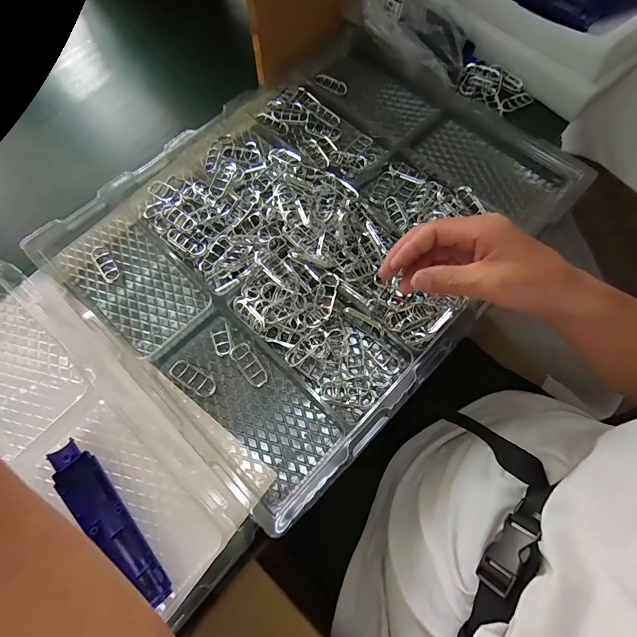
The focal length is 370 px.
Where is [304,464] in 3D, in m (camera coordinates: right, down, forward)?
(-0.014, 0.144, 0.367)

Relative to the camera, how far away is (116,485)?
0.362 metres

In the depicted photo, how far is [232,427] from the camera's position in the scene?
38.3 cm

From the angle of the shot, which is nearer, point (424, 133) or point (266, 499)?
point (266, 499)

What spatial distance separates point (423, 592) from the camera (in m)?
0.348

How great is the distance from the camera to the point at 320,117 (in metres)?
0.531

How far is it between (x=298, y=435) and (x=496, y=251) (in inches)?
9.85

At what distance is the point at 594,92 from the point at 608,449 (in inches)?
18.76

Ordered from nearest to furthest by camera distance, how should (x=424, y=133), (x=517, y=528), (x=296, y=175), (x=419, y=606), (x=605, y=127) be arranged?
(x=517, y=528) < (x=419, y=606) < (x=296, y=175) < (x=424, y=133) < (x=605, y=127)

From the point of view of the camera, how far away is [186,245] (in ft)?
1.482

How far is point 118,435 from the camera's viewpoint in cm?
37.9

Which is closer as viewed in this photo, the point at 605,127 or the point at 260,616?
the point at 260,616

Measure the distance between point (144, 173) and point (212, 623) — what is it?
1.853 ft

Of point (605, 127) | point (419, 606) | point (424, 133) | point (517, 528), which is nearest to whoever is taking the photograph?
point (517, 528)

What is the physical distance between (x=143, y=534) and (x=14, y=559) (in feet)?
0.541

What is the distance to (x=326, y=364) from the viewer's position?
403 millimetres

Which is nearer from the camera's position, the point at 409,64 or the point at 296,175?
the point at 296,175

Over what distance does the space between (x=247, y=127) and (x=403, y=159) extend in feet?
0.734

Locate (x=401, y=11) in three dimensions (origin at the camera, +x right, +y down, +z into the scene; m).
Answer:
(0.122, -0.453, 0.549)

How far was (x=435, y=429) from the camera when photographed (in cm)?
50.2

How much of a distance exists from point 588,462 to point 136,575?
15.47 inches

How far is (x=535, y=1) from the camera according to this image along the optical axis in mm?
518

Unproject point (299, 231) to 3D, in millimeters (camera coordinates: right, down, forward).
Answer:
(-22, -100, 424)
